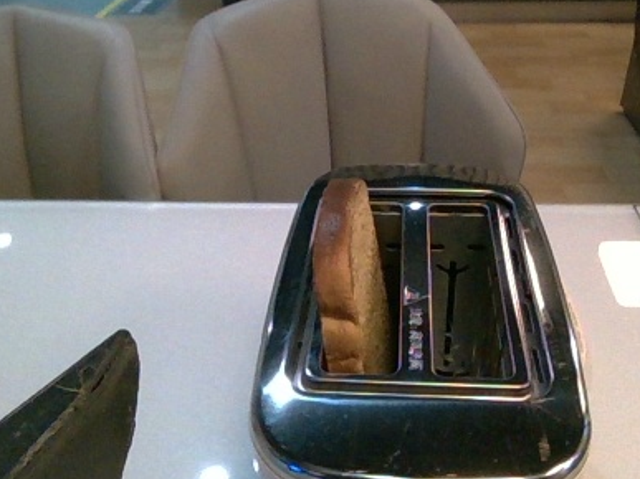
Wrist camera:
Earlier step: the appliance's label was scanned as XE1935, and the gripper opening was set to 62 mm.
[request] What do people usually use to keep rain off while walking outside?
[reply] An umbrella
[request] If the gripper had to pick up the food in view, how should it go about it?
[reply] Grip the bread gently by its sides so it doesn't get squashed or torn.
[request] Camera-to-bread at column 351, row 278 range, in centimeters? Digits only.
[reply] 31.1
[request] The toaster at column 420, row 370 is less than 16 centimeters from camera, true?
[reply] Nope
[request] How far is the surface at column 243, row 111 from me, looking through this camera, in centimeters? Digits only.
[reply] 89.3
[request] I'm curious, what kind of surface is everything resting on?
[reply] A shiny white tabletop
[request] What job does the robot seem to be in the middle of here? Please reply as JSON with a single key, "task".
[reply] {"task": "putting bread in a toaster or taking it out"}
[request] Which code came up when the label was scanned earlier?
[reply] The label scanned earlier read XE1935.
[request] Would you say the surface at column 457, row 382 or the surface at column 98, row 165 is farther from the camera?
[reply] surface at column 98, row 165
